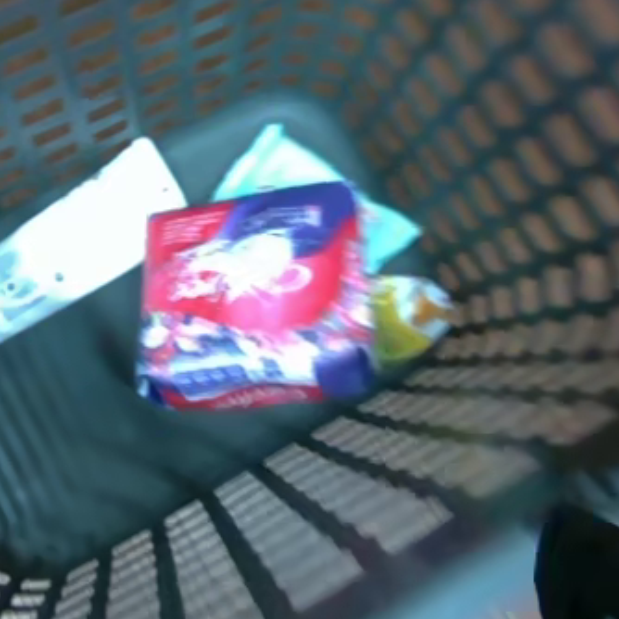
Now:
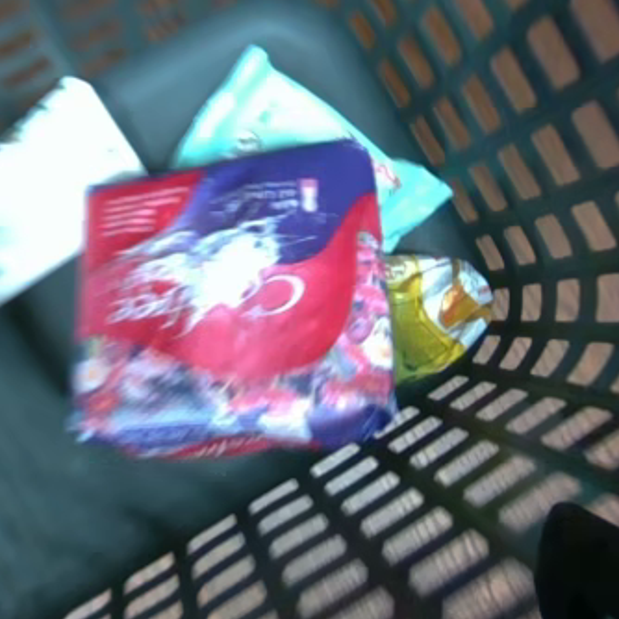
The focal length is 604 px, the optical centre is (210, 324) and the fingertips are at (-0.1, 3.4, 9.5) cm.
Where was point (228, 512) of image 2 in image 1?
[246, 469]
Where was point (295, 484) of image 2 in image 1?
[300, 446]
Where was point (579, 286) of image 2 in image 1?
[509, 291]
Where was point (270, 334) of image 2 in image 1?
[287, 304]
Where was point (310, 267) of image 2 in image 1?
[315, 260]
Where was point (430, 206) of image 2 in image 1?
[403, 240]
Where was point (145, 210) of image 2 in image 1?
[194, 227]
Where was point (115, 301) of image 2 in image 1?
[174, 285]
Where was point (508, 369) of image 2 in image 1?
[463, 357]
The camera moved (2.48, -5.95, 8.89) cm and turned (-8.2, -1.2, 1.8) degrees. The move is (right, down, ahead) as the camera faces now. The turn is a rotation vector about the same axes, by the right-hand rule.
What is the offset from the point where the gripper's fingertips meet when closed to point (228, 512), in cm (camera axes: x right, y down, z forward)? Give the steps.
Match in image 1: (246, 469)
Lens distortion: small
Without the rotation = (246, 469) rotated by (8.2, 1.2, -1.8) degrees = (261, 379)
Shift in y = 379 - 512 = -133 px
Pixels from centre = 379 - 324 = 55 px
Depth = (focal length · move down - pixels from centre · move ahead) / shift = (604 · (-5.95) - 55 · 8.89) / (-133) = (-3593.8 - 488.95) / (-133) = -4082.75 / (-133) = 30.7 cm
Right of the camera = (x - centre x) · depth / focal length = (228 - 210) · 30.7 / 604 = 0.9 cm
Down from the camera = (y - centre y) · depth / focal length = (512 - 324) · 30.7 / 604 = 9.6 cm
Offset = (right, down, depth) - fingertips = (0.9, 9.6, 30.7) - (-0.1, 3.4, 9.5) = (1.0, 6.2, 21.2) cm
Is that point where the fingertips would close? no
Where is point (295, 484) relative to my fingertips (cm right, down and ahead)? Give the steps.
Match in image 1: (300, 446)
Lens distortion: small
Without the rotation = (300, 446) rotated by (8.2, 1.2, -1.8) degrees = (314, 355)
Shift in y = 355 - 484 = -129 px
Pixels from centre = 355 - 324 = 31 px
Depth = (focal length · move down - pixels from centre · move ahead) / shift = (604 · (-5.95) - 31 · 8.89) / (-129) = (-3593.8 - 275.59) / (-129) = -3869.39 / (-129) = 30.0 cm
Right of the camera = (x - centre x) · depth / focal length = (295 - 210) · 30.0 / 604 = 4.2 cm
Down from the camera = (y - centre y) · depth / focal length = (484 - 324) · 30.0 / 604 = 7.9 cm
Offset = (right, down, depth) - fingertips = (4.2, 7.9, 30.0) - (-0.1, 3.4, 9.5) = (4.3, 4.5, 20.5) cm
Is that point where the fingertips would close? no
